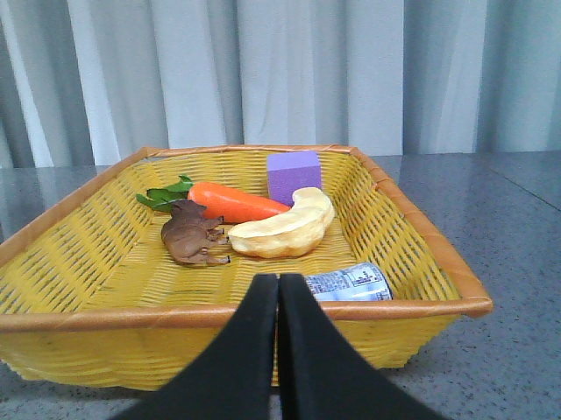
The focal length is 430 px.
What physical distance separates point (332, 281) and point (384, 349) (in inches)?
2.00

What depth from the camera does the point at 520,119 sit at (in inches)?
28.07

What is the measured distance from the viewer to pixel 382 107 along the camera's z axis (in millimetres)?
706

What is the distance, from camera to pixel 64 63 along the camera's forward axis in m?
0.70

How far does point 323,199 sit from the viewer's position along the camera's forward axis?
1.358 feet

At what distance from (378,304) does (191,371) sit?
156 millimetres

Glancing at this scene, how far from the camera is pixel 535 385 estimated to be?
0.836 ft

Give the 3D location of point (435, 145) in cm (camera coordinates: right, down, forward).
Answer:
(26.5, -9.1, 72.9)

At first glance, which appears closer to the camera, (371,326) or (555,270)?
(371,326)

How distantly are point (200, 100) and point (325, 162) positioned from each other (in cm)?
26.3

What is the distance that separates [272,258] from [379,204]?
10.9 cm

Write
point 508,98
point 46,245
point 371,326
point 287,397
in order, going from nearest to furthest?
point 287,397 → point 371,326 → point 46,245 → point 508,98

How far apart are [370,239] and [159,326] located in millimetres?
224

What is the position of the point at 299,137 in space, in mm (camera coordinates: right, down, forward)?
(36, -103, 715)

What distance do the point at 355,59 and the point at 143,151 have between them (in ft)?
1.17

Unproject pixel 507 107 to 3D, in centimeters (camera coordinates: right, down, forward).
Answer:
(38.0, -15.3, 71.9)

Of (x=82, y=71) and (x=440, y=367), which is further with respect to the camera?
(x=82, y=71)

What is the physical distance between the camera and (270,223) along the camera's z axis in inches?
15.44

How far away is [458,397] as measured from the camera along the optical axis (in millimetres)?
247

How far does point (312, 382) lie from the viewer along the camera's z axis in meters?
0.07

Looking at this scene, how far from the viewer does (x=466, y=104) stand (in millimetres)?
706

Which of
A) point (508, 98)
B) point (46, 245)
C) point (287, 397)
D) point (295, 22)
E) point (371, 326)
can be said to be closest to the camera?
point (287, 397)

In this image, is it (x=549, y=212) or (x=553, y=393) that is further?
(x=549, y=212)
